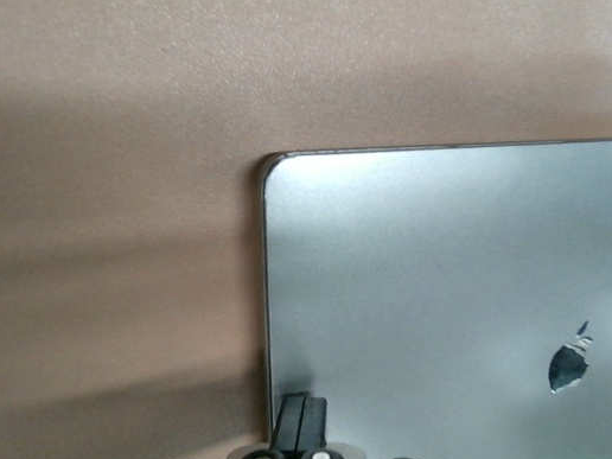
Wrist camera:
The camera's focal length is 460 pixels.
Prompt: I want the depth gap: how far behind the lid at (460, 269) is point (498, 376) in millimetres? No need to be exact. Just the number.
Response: 28

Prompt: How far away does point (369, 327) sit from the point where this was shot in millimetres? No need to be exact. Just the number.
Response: 168

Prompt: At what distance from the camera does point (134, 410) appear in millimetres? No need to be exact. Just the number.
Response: 147

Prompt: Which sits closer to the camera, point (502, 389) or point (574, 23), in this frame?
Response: point (574, 23)

